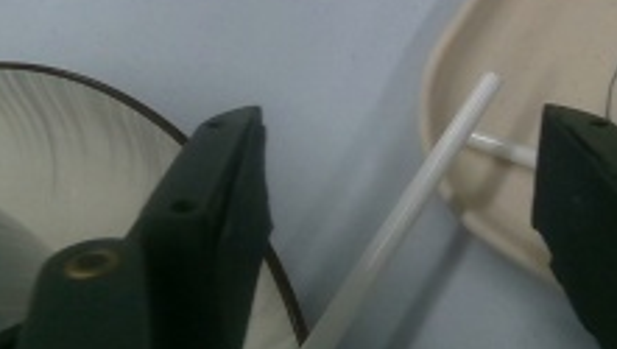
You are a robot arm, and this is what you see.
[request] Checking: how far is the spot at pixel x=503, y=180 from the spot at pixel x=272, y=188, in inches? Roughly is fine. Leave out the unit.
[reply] 2
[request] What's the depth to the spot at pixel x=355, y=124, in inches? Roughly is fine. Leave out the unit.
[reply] 6
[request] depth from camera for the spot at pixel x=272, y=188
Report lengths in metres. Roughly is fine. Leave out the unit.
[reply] 0.15
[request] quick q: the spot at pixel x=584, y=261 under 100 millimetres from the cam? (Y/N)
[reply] Y
